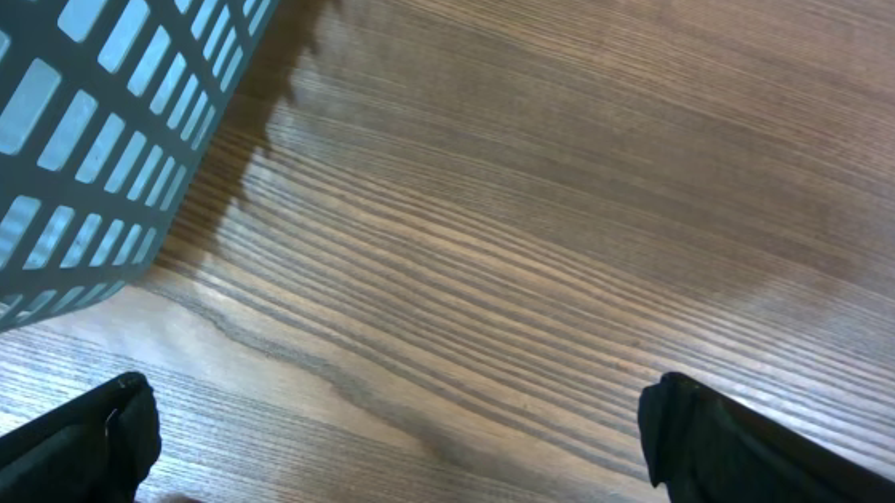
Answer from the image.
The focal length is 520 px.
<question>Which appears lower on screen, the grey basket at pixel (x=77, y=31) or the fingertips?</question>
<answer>the fingertips</answer>
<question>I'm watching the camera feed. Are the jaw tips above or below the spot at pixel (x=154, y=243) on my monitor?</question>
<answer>below</answer>
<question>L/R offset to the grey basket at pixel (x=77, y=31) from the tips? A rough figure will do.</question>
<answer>left: 95mm</answer>
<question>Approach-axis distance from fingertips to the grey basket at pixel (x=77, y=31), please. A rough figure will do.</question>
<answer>86mm</answer>
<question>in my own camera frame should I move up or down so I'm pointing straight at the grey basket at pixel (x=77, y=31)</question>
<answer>up</answer>
